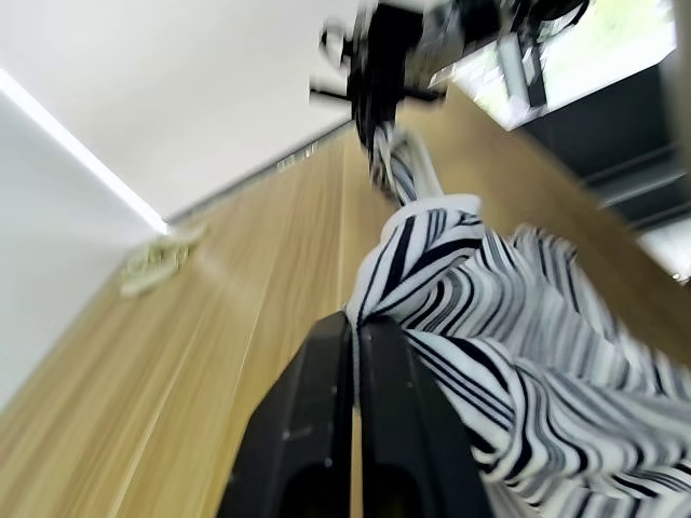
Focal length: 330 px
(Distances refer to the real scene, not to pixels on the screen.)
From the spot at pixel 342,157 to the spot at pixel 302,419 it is 0.72 m.
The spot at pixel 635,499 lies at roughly 0.14 m from the camera.
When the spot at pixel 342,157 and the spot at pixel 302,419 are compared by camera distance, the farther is the spot at pixel 342,157.
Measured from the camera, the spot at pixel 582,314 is 0.21 m away.
